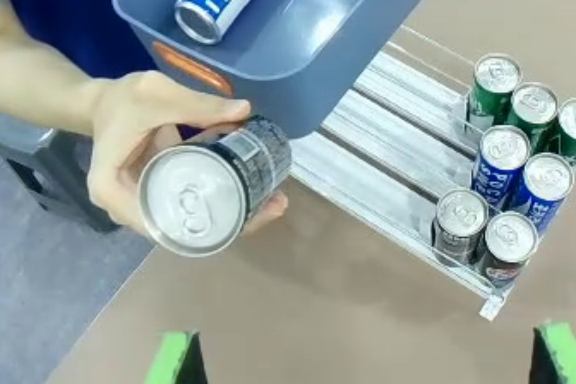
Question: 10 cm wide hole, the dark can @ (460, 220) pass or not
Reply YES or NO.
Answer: YES

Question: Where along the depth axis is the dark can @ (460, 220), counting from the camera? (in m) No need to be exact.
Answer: Around 0.60 m

